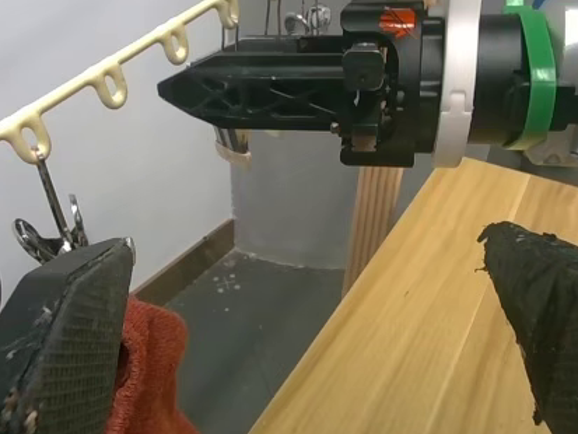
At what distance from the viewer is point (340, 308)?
0.442 m

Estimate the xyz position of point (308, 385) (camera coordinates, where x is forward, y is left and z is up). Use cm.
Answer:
(38.1, -1.2, -11.6)

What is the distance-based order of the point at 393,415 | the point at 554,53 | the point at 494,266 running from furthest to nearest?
the point at 393,415 > the point at 554,53 > the point at 494,266

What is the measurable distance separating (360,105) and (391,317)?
0.285 m

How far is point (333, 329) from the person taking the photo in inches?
16.69

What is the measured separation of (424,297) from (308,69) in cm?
31.2

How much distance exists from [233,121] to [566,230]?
448 mm

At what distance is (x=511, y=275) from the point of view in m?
0.098

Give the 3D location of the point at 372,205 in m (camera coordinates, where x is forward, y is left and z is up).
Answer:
(0.603, -0.090, 0.013)

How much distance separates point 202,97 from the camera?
0.632 feet

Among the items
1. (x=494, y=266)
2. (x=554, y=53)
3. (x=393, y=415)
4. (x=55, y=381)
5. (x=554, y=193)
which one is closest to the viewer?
(x=55, y=381)

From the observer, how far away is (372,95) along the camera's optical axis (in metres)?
0.179

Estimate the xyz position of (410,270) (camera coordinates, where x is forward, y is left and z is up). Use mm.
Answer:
(480, -104, -46)

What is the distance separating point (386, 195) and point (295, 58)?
0.417 meters

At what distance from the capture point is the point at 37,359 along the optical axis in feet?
0.207

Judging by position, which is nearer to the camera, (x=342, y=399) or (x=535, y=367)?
(x=535, y=367)

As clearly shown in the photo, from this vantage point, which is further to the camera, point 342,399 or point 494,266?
point 342,399

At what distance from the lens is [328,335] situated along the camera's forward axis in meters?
0.419

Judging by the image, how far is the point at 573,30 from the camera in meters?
0.172

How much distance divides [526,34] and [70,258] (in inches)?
6.30

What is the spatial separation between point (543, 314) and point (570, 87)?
11.2 cm

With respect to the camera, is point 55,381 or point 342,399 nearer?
point 55,381

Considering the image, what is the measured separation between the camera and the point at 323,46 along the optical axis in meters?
0.226
